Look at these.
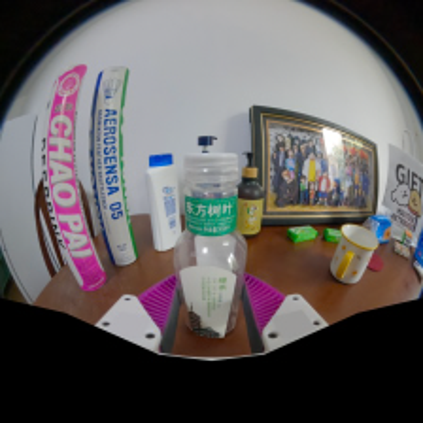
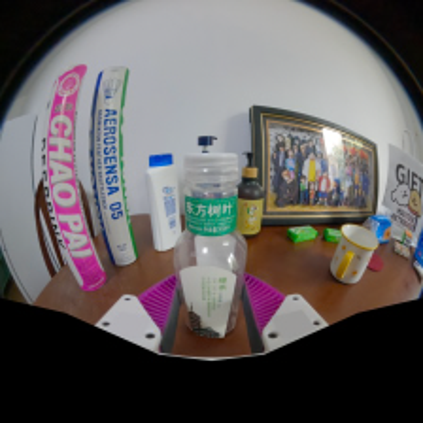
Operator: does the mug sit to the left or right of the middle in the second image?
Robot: right
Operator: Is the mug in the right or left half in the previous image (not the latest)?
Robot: right
